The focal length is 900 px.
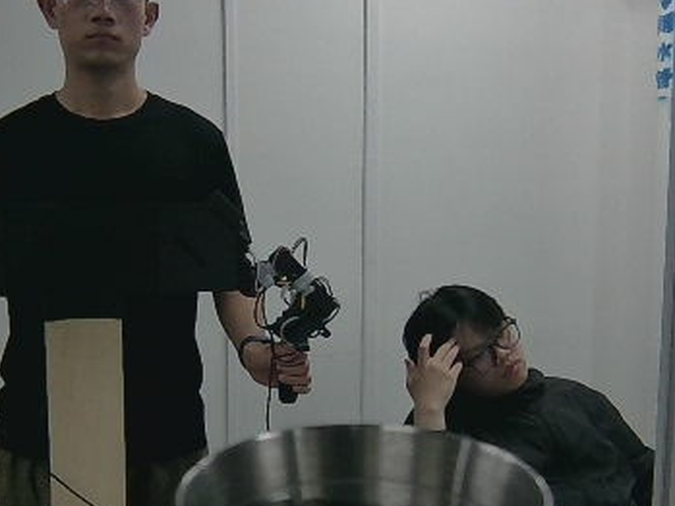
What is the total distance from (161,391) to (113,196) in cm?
34.4

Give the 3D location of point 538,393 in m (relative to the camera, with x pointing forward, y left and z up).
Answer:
(1.906, -0.424, -0.297)

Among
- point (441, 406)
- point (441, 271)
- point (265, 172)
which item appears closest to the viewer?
point (441, 406)

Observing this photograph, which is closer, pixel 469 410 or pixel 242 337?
pixel 242 337

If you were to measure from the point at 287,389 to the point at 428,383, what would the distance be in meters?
0.433

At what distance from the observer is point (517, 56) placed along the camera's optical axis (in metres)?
2.879

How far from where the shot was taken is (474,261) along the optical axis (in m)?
2.849

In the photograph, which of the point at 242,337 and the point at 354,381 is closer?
the point at 242,337

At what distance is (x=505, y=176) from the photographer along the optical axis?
2879 millimetres

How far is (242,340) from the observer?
1.535 metres

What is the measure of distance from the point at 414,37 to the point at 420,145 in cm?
31.6

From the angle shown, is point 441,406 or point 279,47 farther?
point 279,47

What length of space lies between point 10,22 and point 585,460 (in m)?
1.754

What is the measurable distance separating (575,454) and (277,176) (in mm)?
1196

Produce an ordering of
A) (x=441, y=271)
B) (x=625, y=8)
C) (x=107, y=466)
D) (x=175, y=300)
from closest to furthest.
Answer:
1. (x=107, y=466)
2. (x=175, y=300)
3. (x=441, y=271)
4. (x=625, y=8)

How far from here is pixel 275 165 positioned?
8.505ft

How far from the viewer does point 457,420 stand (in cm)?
186.6

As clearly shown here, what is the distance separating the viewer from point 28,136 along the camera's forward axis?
1467 mm

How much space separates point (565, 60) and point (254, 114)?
3.446 ft

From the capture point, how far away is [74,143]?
1.469 metres

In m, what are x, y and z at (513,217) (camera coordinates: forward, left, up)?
(2.893, -0.554, 0.110)

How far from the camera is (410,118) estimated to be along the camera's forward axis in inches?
108.13

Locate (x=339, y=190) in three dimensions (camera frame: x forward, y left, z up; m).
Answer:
(2.668, -0.005, 0.183)
